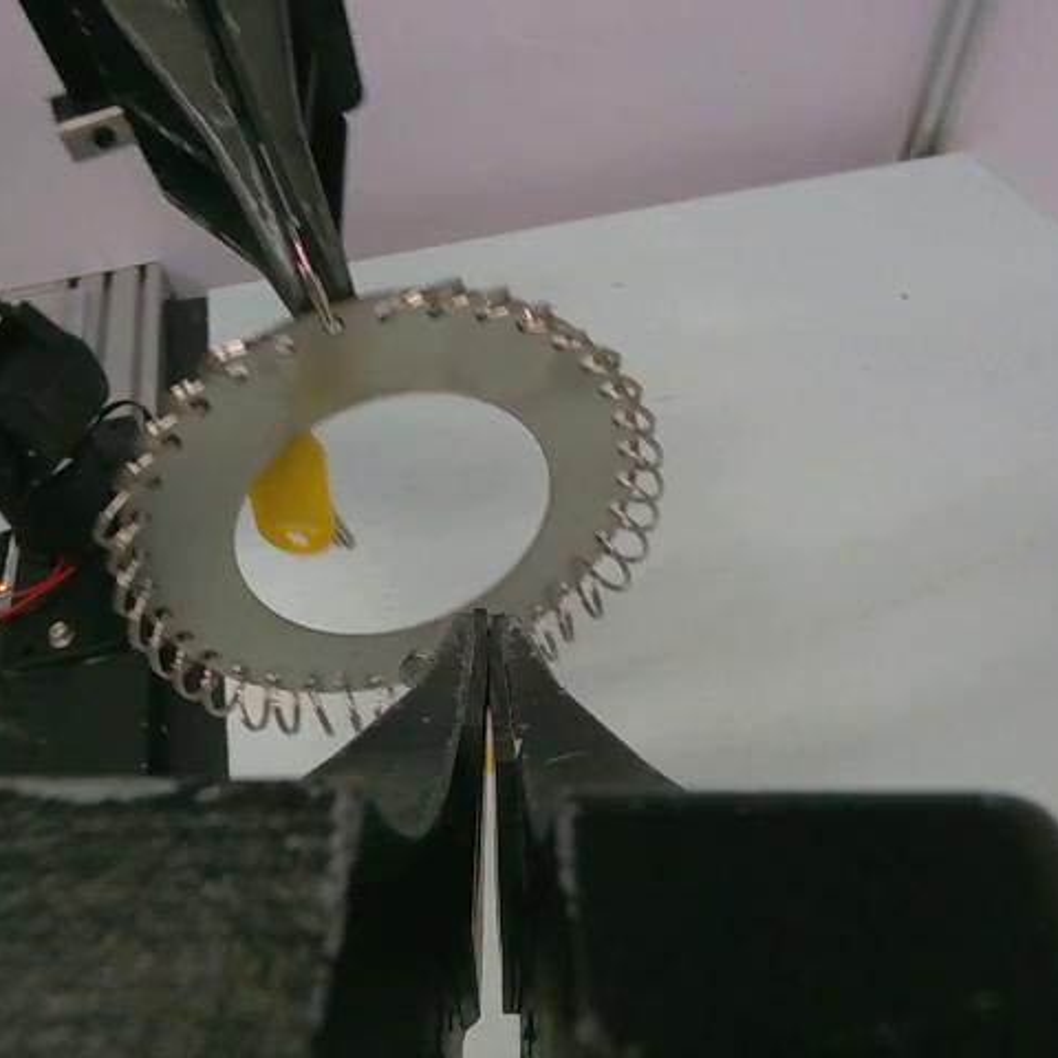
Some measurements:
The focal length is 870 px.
the yellow key at (294, 508) width (real): 1.8 cm.
